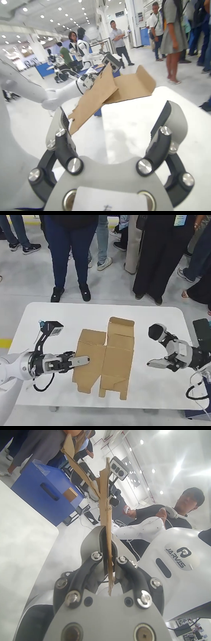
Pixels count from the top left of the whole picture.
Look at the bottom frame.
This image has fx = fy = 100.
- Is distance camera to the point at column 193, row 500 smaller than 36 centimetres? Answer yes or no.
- no
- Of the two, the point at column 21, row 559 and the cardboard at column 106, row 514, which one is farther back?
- the point at column 21, row 559
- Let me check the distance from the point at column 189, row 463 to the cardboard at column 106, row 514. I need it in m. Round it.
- 5.39 metres
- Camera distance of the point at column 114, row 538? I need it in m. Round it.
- 0.12 metres
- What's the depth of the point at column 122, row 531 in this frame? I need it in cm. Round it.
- 58 centimetres
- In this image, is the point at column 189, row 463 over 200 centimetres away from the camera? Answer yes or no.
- yes
